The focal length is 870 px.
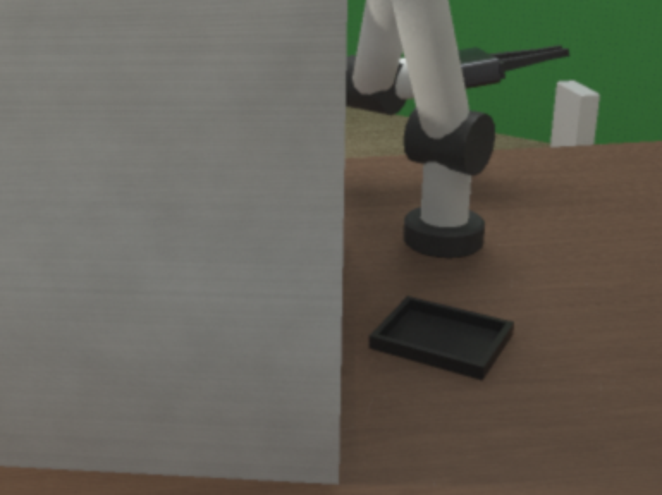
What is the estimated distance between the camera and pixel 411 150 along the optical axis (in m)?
1.101

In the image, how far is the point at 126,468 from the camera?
28.48 inches

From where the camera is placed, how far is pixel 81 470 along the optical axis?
72.5 centimetres

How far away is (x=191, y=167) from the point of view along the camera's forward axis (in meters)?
0.614

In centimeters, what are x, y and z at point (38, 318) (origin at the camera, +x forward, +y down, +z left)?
(66.7, 5.6, 22.8)

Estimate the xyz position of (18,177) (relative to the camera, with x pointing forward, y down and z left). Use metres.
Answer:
(0.618, -0.051, 0.229)

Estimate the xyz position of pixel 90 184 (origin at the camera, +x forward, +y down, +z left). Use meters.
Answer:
(0.620, -0.045, 0.175)

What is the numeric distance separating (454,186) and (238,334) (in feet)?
1.662

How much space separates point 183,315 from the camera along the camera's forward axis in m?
0.663

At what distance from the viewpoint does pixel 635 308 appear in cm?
101.2

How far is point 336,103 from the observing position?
594mm

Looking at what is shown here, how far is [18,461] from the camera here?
2.374 ft

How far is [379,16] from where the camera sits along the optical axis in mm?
1036
